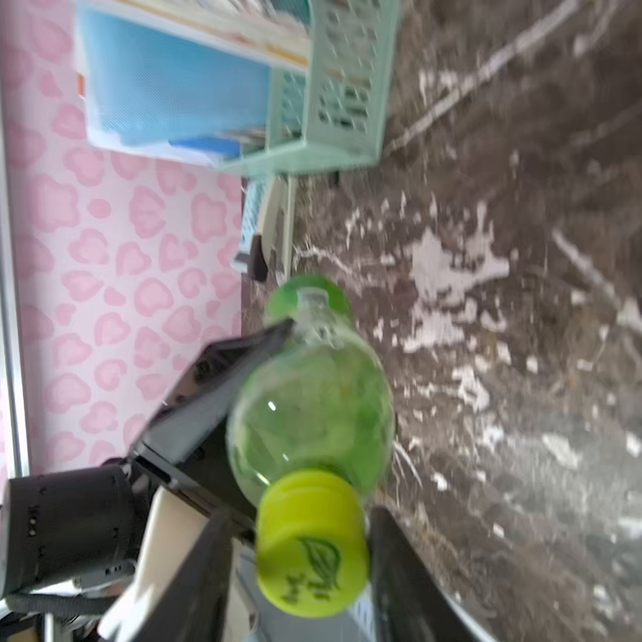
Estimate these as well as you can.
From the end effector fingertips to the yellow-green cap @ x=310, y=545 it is 1.0 centimetres.
